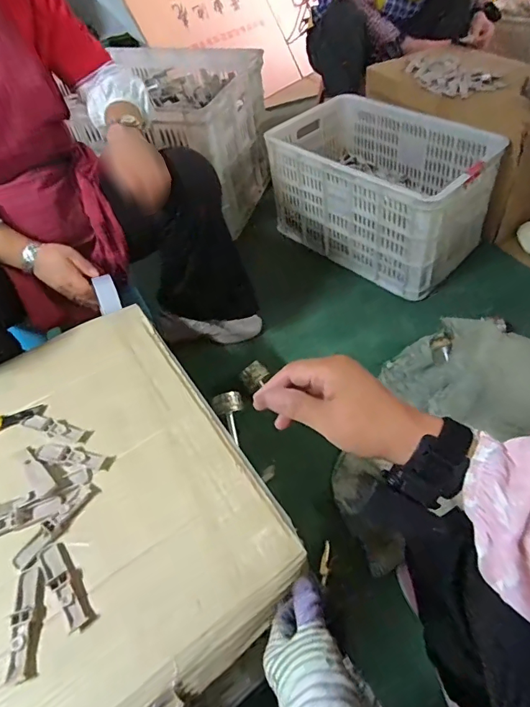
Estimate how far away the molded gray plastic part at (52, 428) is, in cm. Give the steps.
Endpoints: (23, 421), (91, 437)
Physical span ~ 9.5 cm
Span in pixels = sqrt((91 - 23)**2 + (437 - 421)**2) = 70 px
Focal length ~ 450 px
Distance from the camera = focal length * physical span / span in pixels = 450 * 9.5 / 70 = 61.1 cm
